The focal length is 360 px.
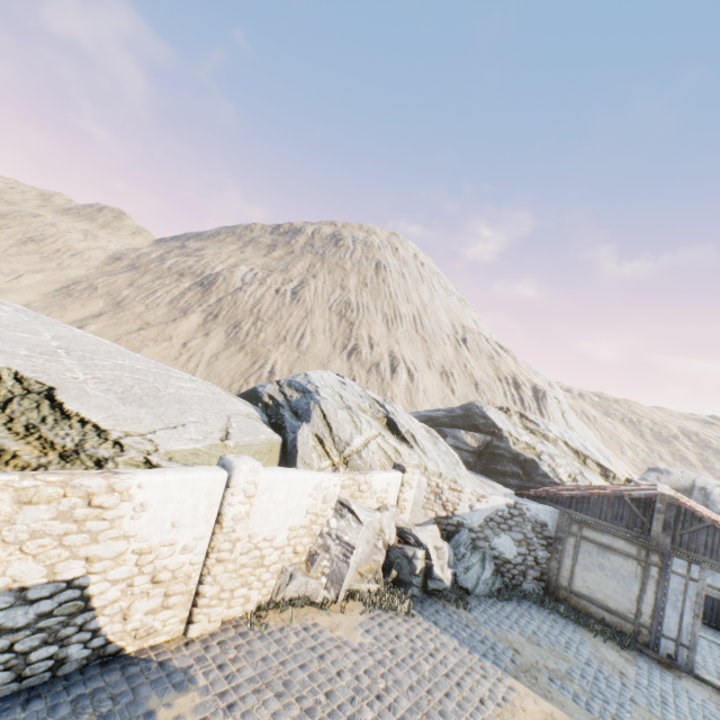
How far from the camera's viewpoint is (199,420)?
10.4 m

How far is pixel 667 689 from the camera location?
8875mm

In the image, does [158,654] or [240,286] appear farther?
[240,286]

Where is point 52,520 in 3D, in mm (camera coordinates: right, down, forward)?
(-4303, 2242, 5035)

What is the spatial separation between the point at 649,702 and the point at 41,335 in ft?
56.6

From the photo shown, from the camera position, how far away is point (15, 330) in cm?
912

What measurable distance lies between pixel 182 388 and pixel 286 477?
5.36 m

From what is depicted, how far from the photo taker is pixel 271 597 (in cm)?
818

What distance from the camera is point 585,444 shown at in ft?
92.4

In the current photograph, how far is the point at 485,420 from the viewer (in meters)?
26.4

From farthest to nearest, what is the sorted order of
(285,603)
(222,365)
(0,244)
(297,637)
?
(0,244)
(222,365)
(285,603)
(297,637)

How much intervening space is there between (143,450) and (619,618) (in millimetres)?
14223

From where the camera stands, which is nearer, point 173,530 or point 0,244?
point 173,530

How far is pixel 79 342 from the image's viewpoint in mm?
10234

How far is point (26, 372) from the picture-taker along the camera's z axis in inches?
320

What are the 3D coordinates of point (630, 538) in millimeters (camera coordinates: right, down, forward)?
(8373, 5518, 11141)

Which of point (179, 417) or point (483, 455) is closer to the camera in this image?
point (179, 417)

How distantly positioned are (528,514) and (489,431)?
14.0m

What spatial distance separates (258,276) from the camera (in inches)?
2346

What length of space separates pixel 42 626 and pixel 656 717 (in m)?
11.9

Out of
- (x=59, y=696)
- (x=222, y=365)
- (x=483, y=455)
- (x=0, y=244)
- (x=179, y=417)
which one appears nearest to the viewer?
(x=59, y=696)

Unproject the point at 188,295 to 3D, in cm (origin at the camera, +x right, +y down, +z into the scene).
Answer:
(-2492, -939, 5228)

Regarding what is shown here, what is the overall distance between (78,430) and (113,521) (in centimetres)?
322
